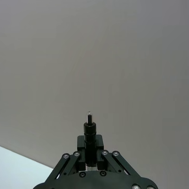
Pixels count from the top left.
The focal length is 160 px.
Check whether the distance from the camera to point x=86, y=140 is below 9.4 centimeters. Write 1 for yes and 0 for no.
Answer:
0
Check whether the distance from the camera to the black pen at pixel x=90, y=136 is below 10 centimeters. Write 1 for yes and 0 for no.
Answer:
0
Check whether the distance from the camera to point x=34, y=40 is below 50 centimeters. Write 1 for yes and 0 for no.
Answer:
1
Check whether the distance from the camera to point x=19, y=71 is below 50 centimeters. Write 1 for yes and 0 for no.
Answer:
1
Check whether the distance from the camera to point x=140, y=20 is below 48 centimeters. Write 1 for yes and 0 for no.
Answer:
1
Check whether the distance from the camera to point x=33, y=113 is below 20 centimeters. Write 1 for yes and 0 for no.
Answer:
0
